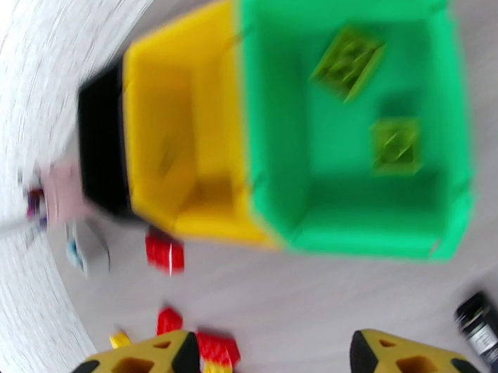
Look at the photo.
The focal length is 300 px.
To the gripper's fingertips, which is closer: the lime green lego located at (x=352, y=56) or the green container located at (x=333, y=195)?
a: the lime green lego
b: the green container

b

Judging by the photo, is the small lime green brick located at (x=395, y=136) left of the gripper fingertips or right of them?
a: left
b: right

b

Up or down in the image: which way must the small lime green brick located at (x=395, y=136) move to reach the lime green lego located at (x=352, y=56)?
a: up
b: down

a

